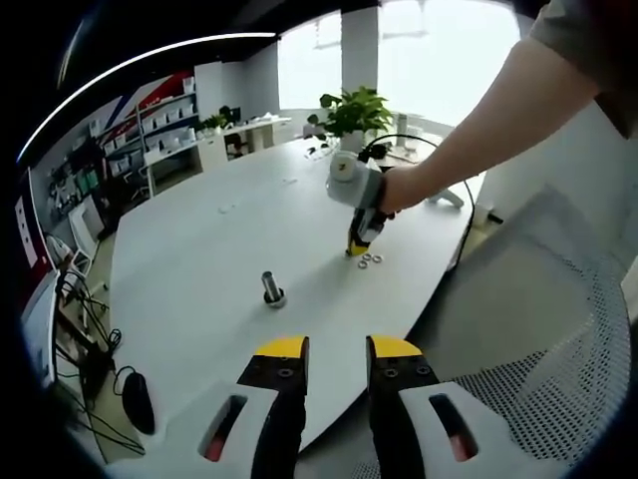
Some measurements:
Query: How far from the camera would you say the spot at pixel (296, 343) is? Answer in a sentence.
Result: The camera is separated from the spot at pixel (296, 343) by 9.7 centimeters.
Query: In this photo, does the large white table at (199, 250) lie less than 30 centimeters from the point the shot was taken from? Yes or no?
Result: no
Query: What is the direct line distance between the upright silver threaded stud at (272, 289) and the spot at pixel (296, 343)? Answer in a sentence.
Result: The vector from the upright silver threaded stud at (272, 289) to the spot at pixel (296, 343) has a length of 21.7 centimeters.
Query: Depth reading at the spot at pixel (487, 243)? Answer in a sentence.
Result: The range from the camera to the spot at pixel (487, 243) is 30.2 centimeters.
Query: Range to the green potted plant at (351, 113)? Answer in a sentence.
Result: Seen from the camera, the green potted plant at (351, 113) lies at a depth of 84.2 centimeters.
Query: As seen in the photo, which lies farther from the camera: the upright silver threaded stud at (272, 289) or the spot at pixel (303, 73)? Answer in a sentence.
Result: Ranking the upright silver threaded stud at (272, 289) and the spot at pixel (303, 73) by depth, the farther comes out as the spot at pixel (303, 73).
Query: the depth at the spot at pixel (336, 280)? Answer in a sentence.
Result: Relative to the camera, the spot at pixel (336, 280) sits at a depth of 36.6 centimeters.
